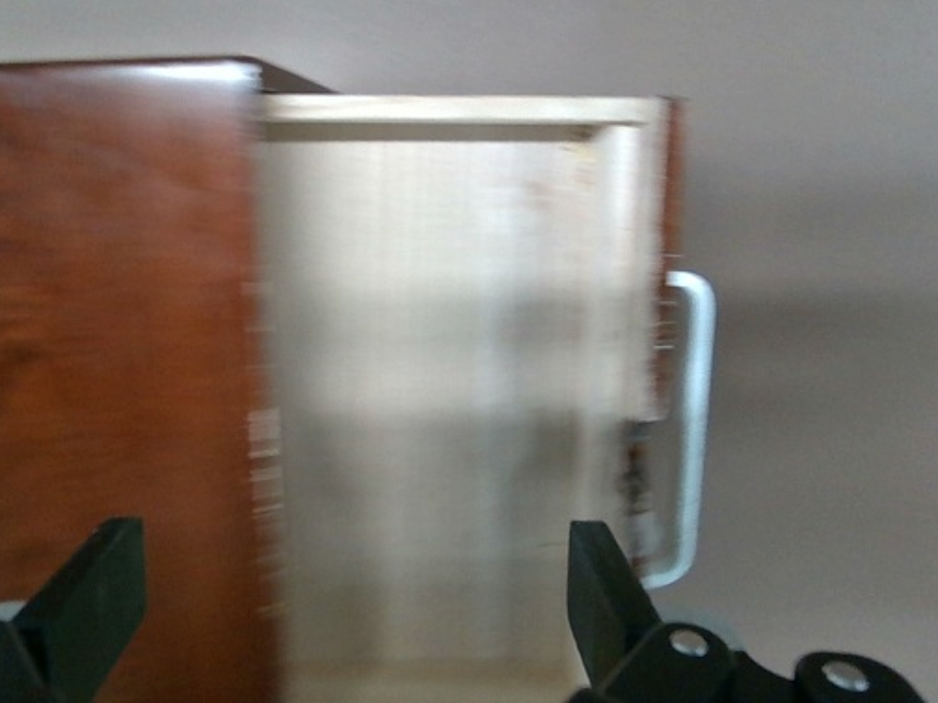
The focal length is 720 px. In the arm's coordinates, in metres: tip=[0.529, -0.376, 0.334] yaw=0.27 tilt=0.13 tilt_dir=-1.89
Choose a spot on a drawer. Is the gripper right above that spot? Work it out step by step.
Drawer: pixel (436, 350)
Spot straight below the gripper: (413, 303)
Error right in the picture ≈ 0.011 m
Error up in the picture ≈ -0.026 m
Picture right, in the arm's axes = (cos(yaw), sin(yaw)) = (cos(0.27), sin(0.27)) = (0.964, 0.267)
Picture up, in the arm's axes = (-sin(yaw), cos(yaw)) = (-0.267, 0.964)
Move = error right · picture right + error up · picture up = 0.011 · (0.964, 0.267) + (-0.026) · (-0.267, 0.964) = (0.018, -0.022) m
New position = tip + move = (0.529, -0.376) + (0.018, -0.022) = (0.547, -0.398) m
Length of the move = √(0.018² + (-0.022)²) = 0.028 m
Lined up (within 0.02 m)? 0.028 ≥ 0.02, so no
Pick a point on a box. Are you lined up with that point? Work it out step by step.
Box: pixel (26, 369)
Spot straight below the gripper: (413, 303)
Error right in the picture ≈ -0.156 m
Error up in the picture ≈ -0.005 m
Picture right, in the arm's axes = (cos(yaw), sin(yaw)) = (cos(0.27), sin(0.27)) = (0.964, 0.267)
Picture up, in the arm's axes = (-sin(yaw), cos(yaw)) = (-0.267, 0.964)
Move = error right · picture right + error up · picture up = -0.156 · (0.964, 0.267) + (-0.005) · (-0.267, 0.964) = (-0.149, -0.046) m
New position = tip + move = (0.529, -0.376) + (-0.149, -0.046) = (0.380, -0.422) m
Length of the move = √((-0.149)² + (-0.046)²) = 0.156 m
Lined up (within 0.02 m)? 0.156 ≥ 0.02, so no
